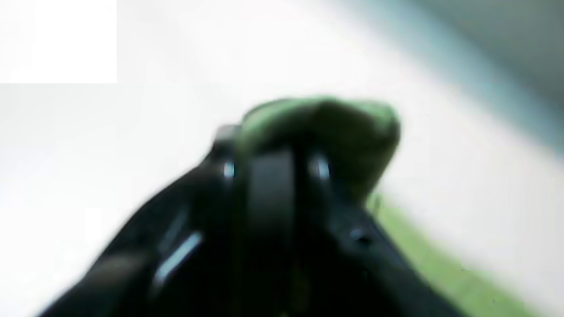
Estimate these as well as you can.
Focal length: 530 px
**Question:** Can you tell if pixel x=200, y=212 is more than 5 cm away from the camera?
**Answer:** Yes

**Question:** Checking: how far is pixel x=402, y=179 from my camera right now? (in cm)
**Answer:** About 46.8 cm

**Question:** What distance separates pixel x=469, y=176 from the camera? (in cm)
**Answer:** About 54.2 cm

